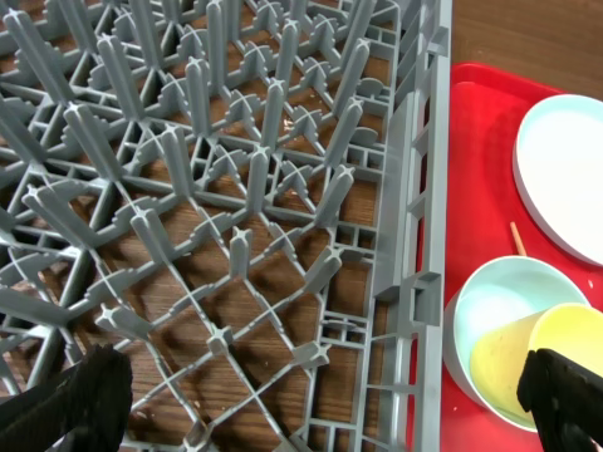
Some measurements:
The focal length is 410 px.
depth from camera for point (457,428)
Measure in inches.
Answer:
around 11.3 inches
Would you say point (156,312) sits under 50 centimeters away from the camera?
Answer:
yes
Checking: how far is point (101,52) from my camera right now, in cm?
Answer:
around 25.5 centimeters
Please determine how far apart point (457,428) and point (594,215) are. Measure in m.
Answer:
around 0.245 meters
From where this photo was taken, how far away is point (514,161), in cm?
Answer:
around 36.3 centimeters
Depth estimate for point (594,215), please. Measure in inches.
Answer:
around 14.6 inches
